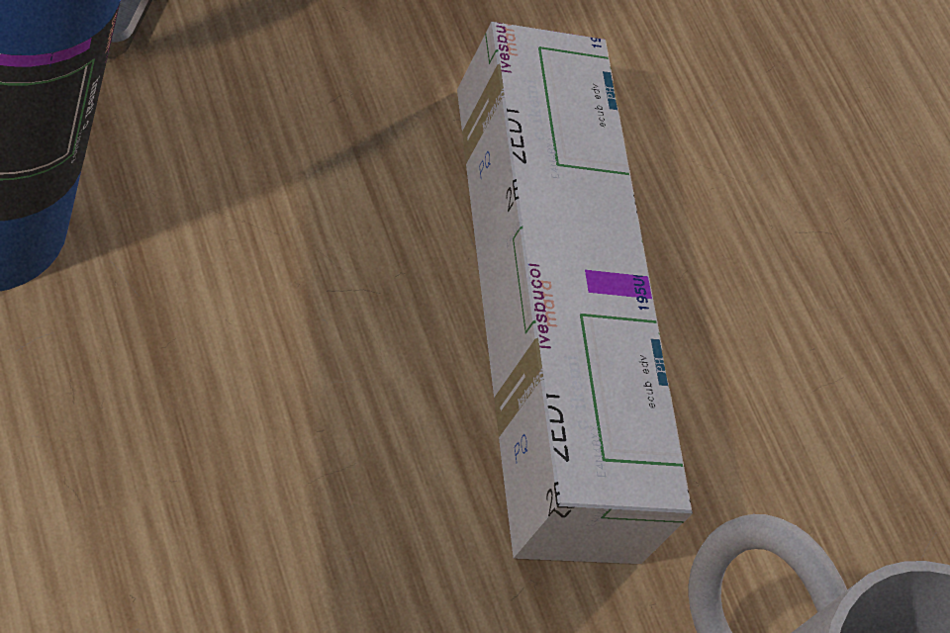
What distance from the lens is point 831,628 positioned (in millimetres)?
426

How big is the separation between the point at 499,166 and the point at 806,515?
16.1cm

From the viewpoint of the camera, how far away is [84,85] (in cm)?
44.6

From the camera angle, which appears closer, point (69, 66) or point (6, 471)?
point (69, 66)

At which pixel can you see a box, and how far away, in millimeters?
[567, 304], 530 millimeters

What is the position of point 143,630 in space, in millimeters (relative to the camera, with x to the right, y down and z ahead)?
(-95, 90, 469)

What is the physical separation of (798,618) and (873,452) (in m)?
0.080

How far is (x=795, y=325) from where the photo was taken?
2.012 feet

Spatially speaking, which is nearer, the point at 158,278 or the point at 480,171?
the point at 158,278

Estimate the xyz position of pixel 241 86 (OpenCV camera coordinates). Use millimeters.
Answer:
(-83, -82, 586)

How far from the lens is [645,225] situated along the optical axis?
61.5 centimetres

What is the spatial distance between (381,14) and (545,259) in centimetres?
14.6

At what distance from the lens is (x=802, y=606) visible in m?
0.548

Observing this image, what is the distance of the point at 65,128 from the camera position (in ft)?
1.494

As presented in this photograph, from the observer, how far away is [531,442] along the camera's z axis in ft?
1.686

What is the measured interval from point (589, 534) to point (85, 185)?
201 millimetres

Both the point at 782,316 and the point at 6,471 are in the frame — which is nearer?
the point at 6,471

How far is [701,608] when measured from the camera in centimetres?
49.7
